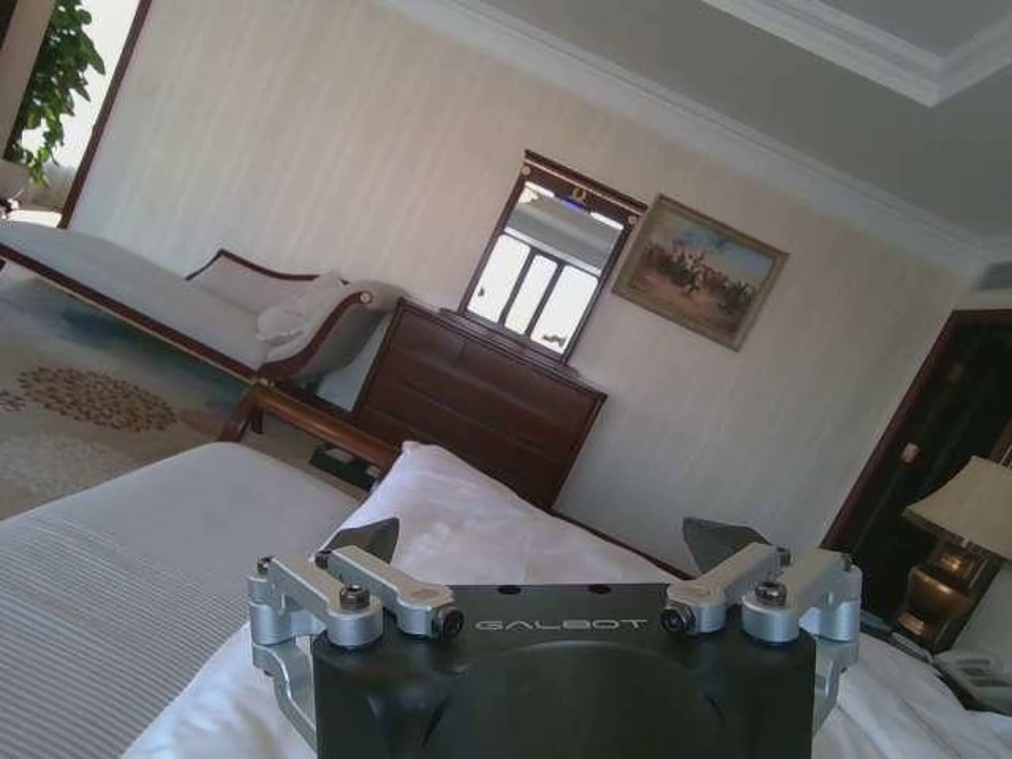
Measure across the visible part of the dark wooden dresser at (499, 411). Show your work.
Actual size ≈ 110.1 cm
Opposite edges: (376, 359), (581, 446)
Size in the image = √((581 − 376)² + (446 − 359)²) = 223 px
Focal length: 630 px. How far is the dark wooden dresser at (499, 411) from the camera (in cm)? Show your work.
Depth = focal length × actual size ÷ size in the image = 630 × 110.1 ÷ 223 = 311.0 cm
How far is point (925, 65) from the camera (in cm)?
231.1
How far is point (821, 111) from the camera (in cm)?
277.5
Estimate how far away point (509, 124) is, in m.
3.36
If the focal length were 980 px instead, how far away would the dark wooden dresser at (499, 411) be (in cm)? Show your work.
Depth = focal length × actual size ÷ size in the image = 980 × 110.1 ÷ 223 = 483.8 cm
